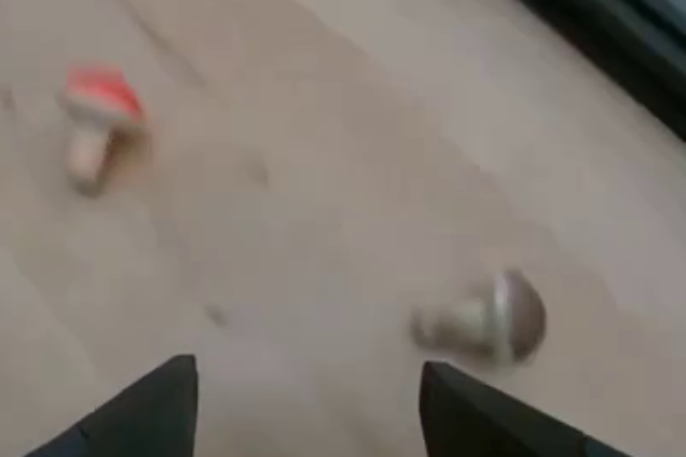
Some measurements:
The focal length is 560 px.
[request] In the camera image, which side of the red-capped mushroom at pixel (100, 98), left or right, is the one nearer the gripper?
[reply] right
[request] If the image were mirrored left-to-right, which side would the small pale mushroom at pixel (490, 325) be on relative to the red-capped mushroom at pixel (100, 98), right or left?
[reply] left
